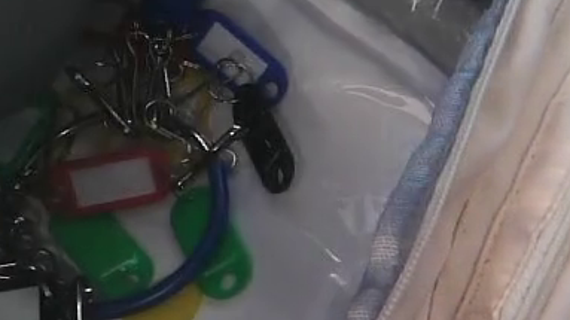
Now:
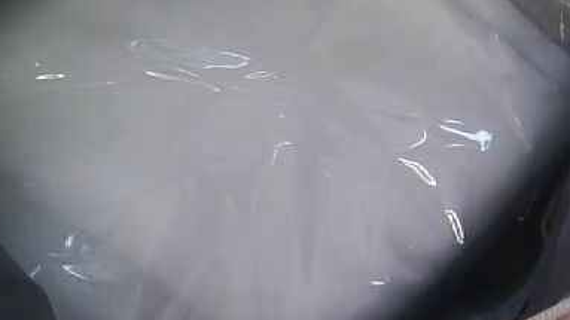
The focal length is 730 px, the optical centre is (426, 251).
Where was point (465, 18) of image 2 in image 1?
[396, 82]
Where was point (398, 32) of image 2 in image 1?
[333, 98]
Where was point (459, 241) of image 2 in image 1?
hidden
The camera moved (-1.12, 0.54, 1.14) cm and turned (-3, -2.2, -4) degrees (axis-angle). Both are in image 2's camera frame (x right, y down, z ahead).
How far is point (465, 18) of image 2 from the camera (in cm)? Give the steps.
In image 1: (396, 82)
Lens distortion: small
Corrected for the turn = (396, 82) rotated by (3, 2.2, 4) degrees = (437, 41)
Disparity in x = 437 - 465 = -28 px
Pixels from centre = 437 - 426 = 11 px
Depth = (focal length * move right - pixels from centre * move ahead) / disparity = (730 * (-1.12) - 11 * 1.14) / (-28) = (-817.6 - 12.54) / (-28) = -830.14 / (-28) = 29.6 cm
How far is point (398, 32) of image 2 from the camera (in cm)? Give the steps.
In image 1: (333, 98)
Lens distortion: small
Corrected for the turn = (333, 98) rotated by (3, 2.2, 4) degrees = (373, 53)
Disparity in x = 373 - 398 = -25 px
Pixels from centre = 373 - 426 = -53 px
Depth = (focal length * move right - pixels from centre * move ahead) / disparity = (730 * (-1.12) - (-53) * 1.14) / (-25) = (-817.6 - (-60.42)) / (-25) = -757.18 / (-25) = 30.3 cm
